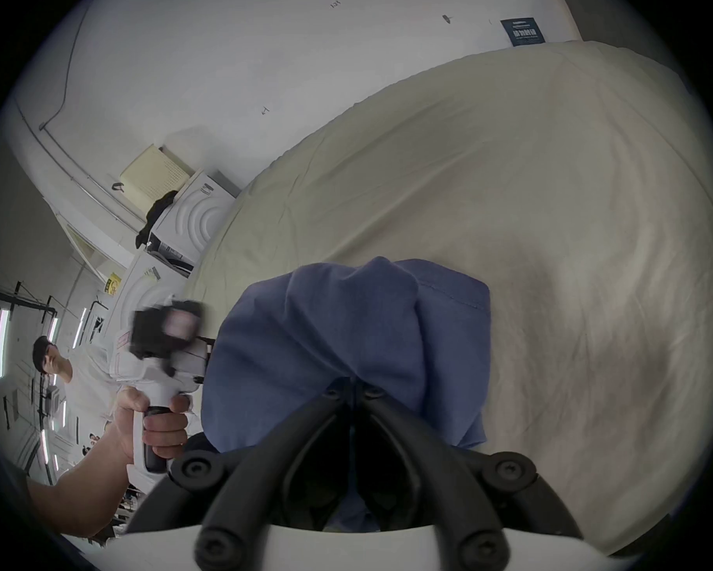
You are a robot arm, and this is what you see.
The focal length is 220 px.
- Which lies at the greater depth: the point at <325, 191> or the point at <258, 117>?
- the point at <258, 117>
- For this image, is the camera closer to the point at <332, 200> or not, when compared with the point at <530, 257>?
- no
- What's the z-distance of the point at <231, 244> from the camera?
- 556 mm
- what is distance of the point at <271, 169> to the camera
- 912 mm
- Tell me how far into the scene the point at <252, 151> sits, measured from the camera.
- 1112 mm
